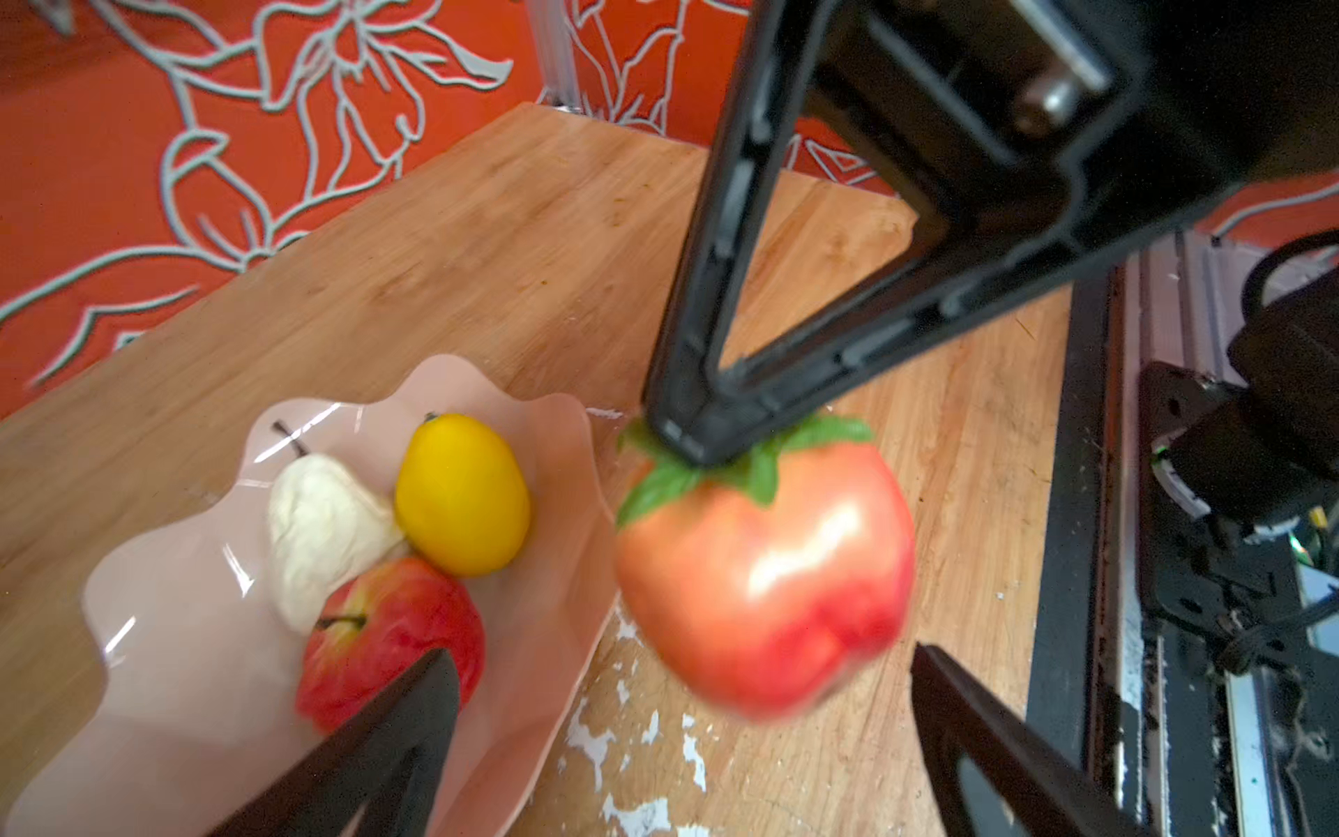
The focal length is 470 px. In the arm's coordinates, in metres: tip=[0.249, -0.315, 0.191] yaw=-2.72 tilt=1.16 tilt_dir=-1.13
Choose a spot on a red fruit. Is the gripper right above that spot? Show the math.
Red fruit: pixel (761, 579)
Spot straight below the gripper: (677, 673)
Gap right in the picture ≈ 0.014 m
Gap up in the picture ≈ 0.007 m
Picture right, in the arm's axes = (cos(yaw), sin(yaw)) = (cos(-2.72), sin(-2.72)) = (-0.912, -0.409)
Picture up, in the arm's axes = (-sin(yaw), cos(yaw)) = (0.409, -0.912)
Move = gap right · picture right + gap up · picture up = 0.014 · (-0.912, -0.409) + 0.007 · (0.409, -0.912) = (-0.010, -0.012) m
Target = tip + move = (0.249, -0.315) + (-0.010, -0.012) = (0.239, -0.327) m
Length of the move = √((-0.010)² + (-0.012)²) = 0.016 m
Lined up (within 0.02 m)? 0.016 < 0.02, so yes
